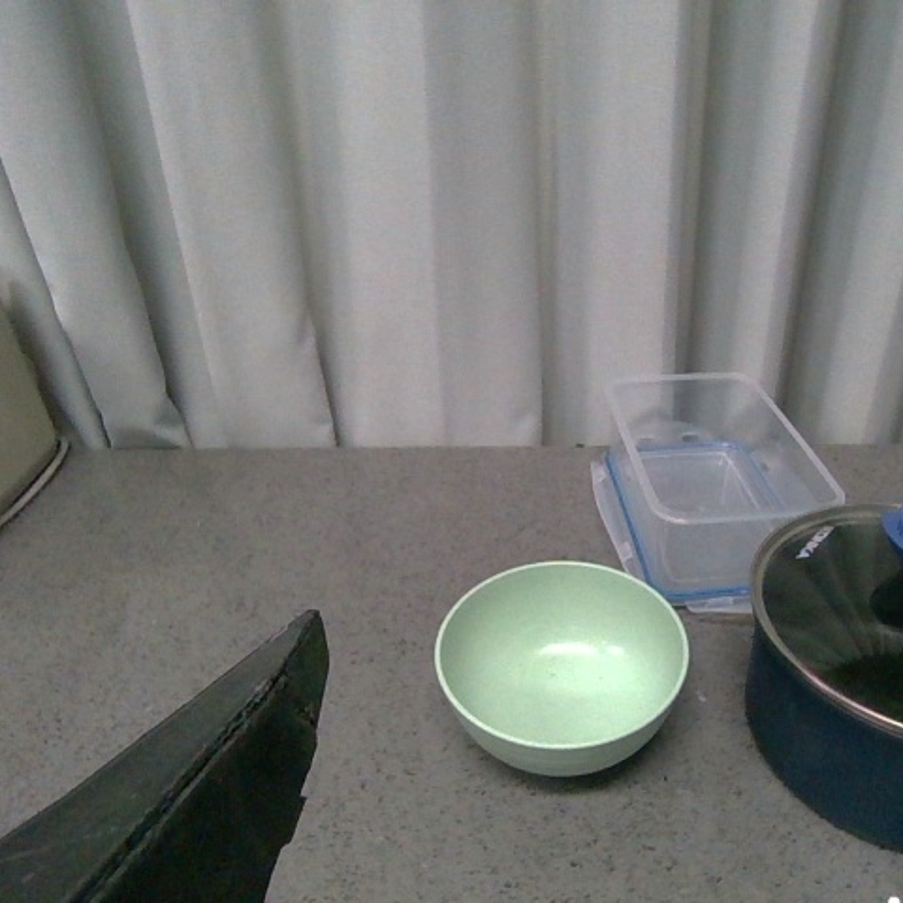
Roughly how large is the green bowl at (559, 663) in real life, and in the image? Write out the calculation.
Actual size ≈ 13.1 cm
Edges: (455, 603), (663, 725)
Apparent size = √((663 - 455)² + (725 - 603)²) = 241 px
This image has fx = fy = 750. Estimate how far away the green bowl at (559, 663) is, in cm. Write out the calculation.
Depth = focal length · actual size / apparent size = 750 · 13.1 / 241 = 40.8 cm
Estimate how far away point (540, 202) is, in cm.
60.4
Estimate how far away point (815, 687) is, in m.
0.329
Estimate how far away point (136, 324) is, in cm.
62.2
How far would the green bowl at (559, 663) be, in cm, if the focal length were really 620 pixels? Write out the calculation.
Depth = focal length · actual size / apparent size = 620 · 13.1 / 241 = 33.7 cm
